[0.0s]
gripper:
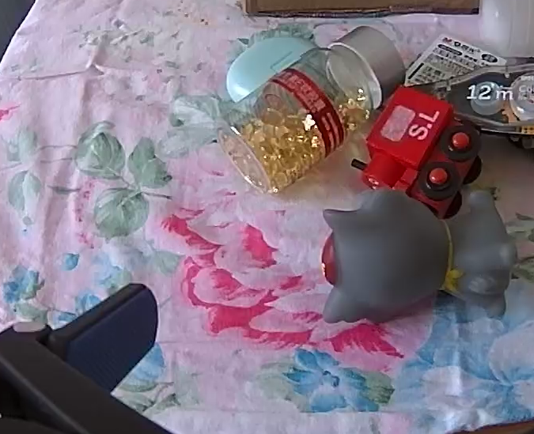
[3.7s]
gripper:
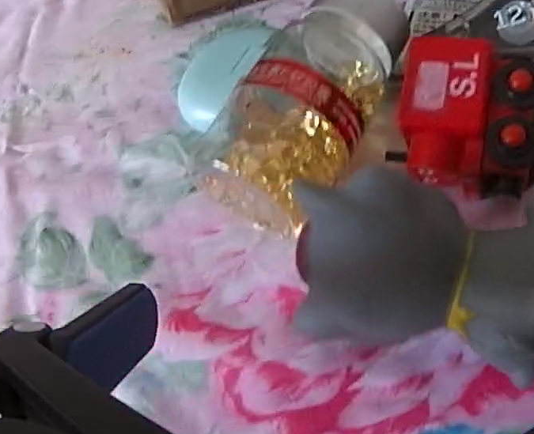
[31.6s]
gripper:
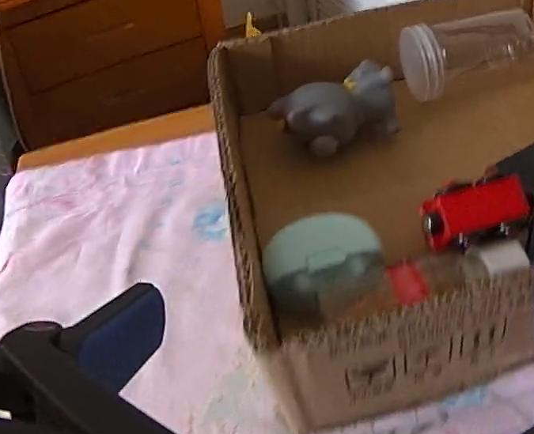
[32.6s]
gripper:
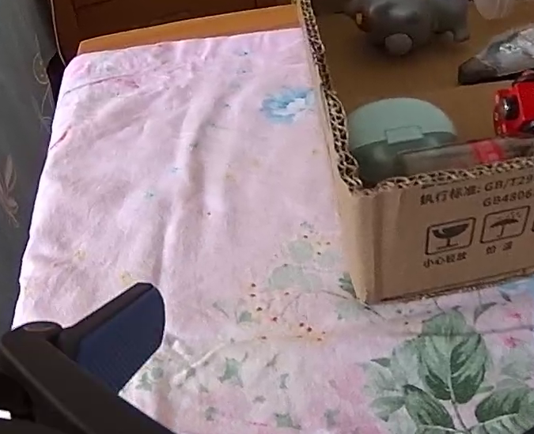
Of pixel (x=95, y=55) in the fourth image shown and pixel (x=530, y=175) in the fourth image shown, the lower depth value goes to pixel (x=530, y=175) in the fourth image shown.
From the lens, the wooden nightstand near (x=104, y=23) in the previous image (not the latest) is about 105.5 centimeters away.
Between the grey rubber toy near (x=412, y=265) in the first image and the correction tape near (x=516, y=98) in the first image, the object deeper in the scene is the correction tape.
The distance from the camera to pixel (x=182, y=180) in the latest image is 33.1 centimeters.
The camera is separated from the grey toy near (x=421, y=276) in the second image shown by 13.7 centimeters.
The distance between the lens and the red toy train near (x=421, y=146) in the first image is 25.6 centimeters.
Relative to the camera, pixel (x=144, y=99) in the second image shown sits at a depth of 27.0 centimeters.
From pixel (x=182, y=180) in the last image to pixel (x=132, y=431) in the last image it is 26.6 centimeters.
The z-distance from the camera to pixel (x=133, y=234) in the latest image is 31.0 centimeters.
